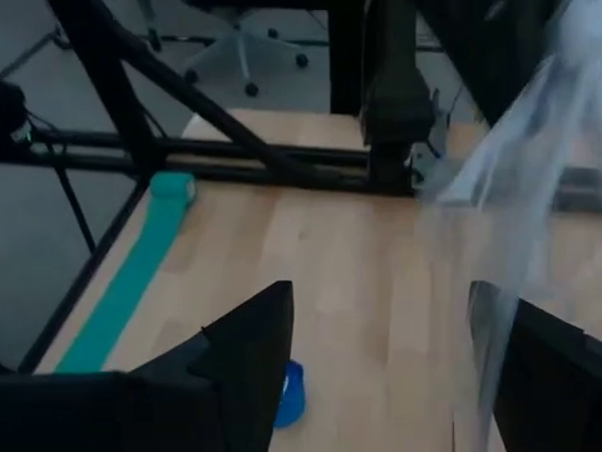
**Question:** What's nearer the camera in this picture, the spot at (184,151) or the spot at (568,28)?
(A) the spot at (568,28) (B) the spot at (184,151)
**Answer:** A

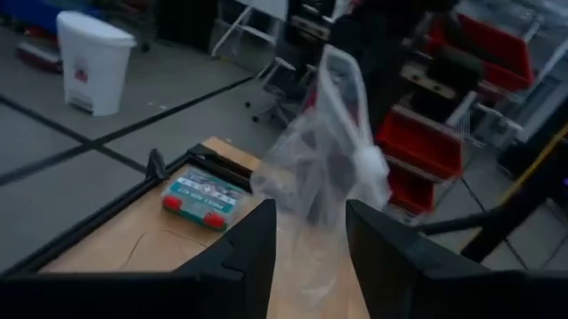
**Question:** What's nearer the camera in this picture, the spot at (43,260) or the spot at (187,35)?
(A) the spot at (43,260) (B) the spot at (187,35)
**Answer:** A

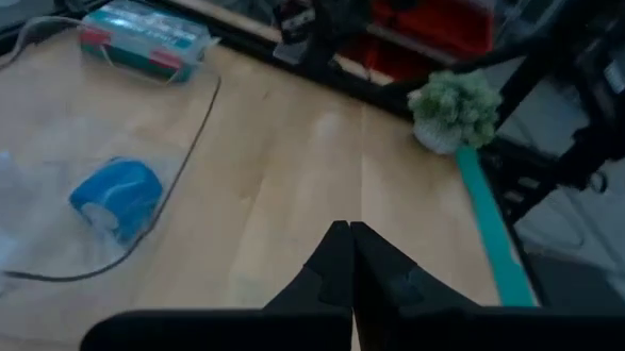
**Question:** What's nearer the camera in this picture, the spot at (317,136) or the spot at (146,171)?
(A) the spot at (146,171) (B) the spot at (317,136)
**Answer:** A

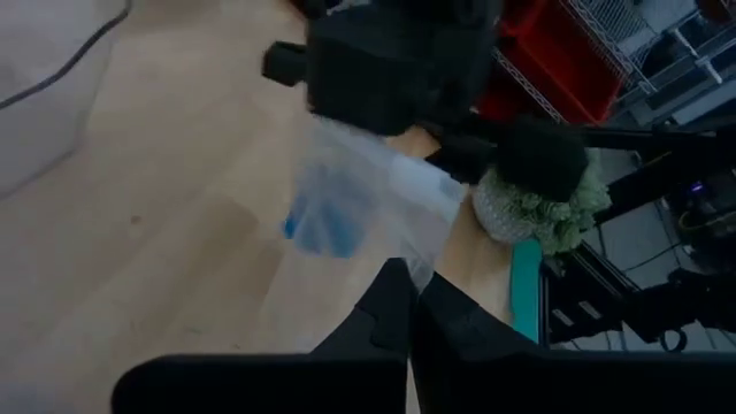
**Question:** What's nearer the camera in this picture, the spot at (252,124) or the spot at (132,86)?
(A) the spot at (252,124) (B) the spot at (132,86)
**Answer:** B

